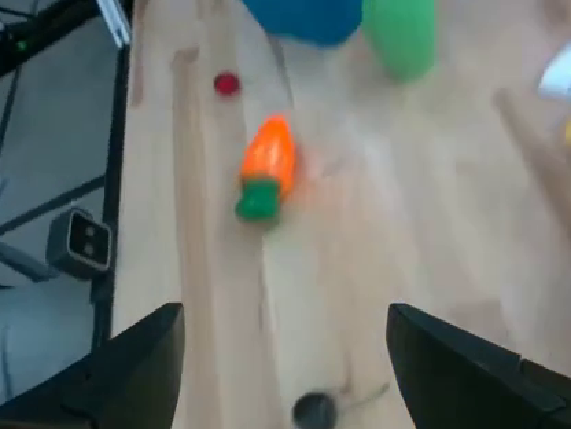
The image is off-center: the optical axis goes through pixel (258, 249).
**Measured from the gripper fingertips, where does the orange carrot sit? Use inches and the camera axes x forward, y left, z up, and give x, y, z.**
8.2, 0.1, 3.0

